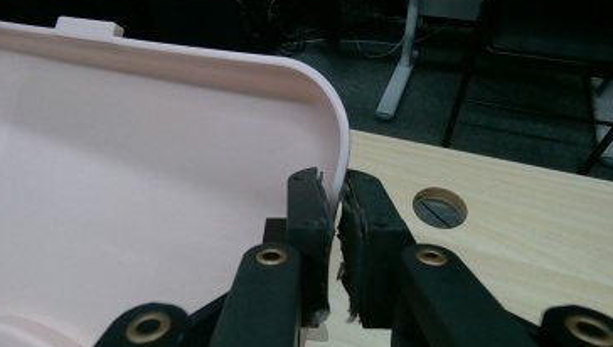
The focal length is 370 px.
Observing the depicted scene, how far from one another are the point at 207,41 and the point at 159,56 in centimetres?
145.1

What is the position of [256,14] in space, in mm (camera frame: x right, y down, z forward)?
(-239, -760, 1744)

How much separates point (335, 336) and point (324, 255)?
0.722 ft

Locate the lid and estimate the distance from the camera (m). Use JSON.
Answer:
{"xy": [111, 184], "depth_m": 0.179}

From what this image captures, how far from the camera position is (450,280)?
6.4 centimetres

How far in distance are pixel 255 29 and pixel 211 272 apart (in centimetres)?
176.5

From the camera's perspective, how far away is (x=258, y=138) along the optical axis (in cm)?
15.5

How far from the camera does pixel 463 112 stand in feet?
4.747

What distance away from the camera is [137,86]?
17.7cm

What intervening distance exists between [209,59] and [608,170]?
1485mm

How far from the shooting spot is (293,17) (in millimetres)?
1926

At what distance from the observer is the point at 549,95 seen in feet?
4.906

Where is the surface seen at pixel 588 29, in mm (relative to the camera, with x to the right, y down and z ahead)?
(732, -374, 963)

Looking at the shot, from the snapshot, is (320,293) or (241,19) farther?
(241,19)

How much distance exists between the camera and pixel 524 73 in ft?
5.268

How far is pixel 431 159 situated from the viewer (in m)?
0.395

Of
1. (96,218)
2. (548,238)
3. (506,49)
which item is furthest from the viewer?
(506,49)

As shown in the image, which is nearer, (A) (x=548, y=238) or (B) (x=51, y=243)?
(B) (x=51, y=243)
